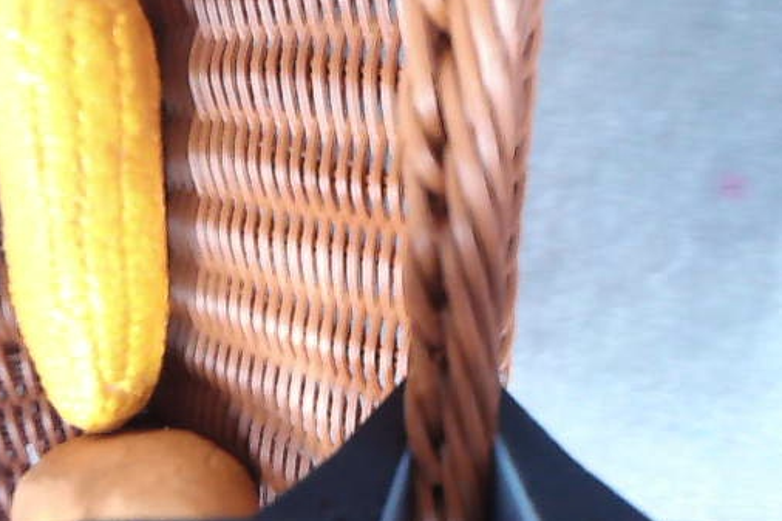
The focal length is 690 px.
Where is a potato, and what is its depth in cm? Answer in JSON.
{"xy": [133, 480], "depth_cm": 19.7}
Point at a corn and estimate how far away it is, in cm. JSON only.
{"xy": [71, 181], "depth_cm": 18.8}
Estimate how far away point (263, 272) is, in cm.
19.7
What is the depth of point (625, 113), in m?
0.280
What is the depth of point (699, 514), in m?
0.294
